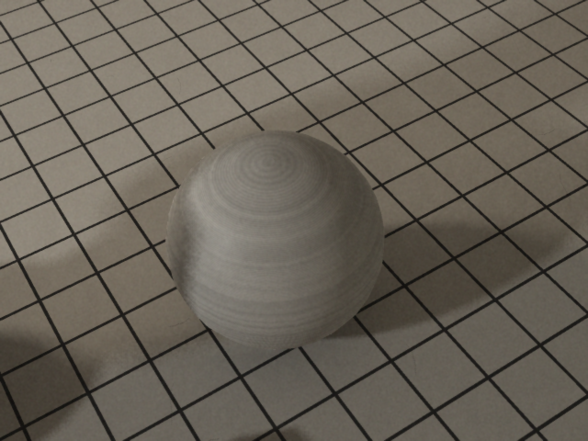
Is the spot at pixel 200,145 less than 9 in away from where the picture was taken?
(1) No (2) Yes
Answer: (1) No
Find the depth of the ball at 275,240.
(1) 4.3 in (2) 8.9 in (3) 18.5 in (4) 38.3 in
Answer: (2) 8.9 in
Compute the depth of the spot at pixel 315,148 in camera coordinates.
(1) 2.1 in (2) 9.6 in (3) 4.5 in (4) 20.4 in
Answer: (2) 9.6 in
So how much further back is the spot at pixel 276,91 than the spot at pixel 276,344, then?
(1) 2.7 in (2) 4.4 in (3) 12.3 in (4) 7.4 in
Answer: (2) 4.4 in
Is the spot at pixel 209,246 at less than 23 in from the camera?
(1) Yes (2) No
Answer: (1) Yes
